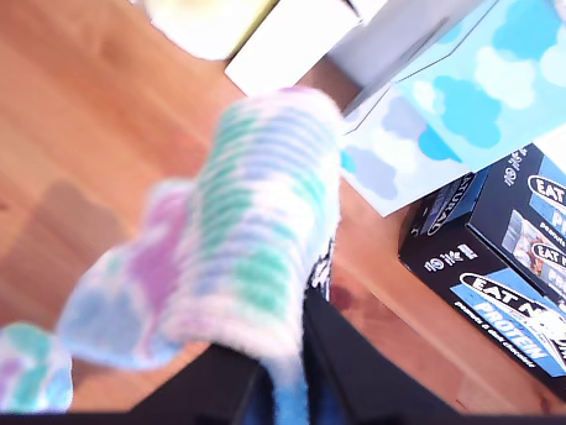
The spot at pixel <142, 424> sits 2.3 inches from the camera.
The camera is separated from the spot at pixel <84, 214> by 15.7 inches.
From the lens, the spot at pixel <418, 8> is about 19.4 inches away.
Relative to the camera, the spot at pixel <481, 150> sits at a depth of 16.3 inches.
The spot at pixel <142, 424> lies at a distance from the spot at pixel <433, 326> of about 19.3 inches.
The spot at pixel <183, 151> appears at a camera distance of 17.9 inches.
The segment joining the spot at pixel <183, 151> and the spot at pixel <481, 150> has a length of 9.1 inches.
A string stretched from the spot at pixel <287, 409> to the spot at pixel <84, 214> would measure 13.0 inches.
